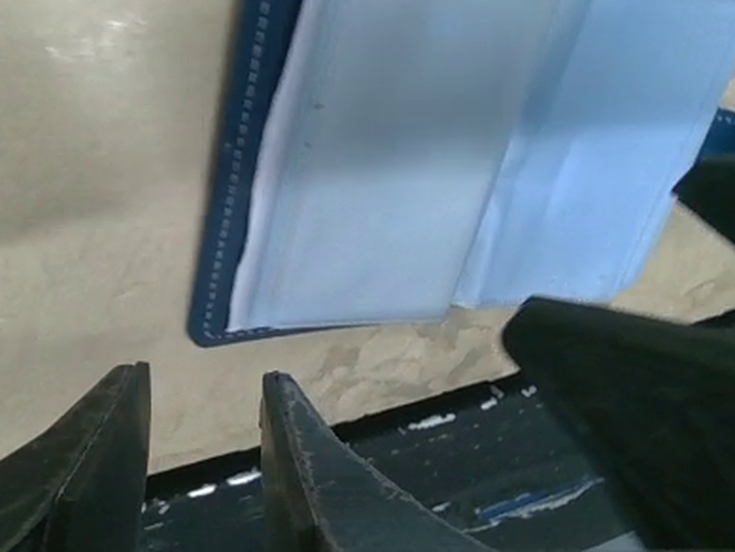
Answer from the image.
Query: Work out how far pixel 730,188 is from the camera's viewpoint.
Result: 7.8 inches
Query: Quick one: depth of pixel 8,397?
Result: 7.2 inches
Query: What's the range from the camera to pixel 649,382?
Result: 5.4 inches
Query: I wonder if pixel 142,180 is further away from the camera than pixel 104,509.
Result: Yes
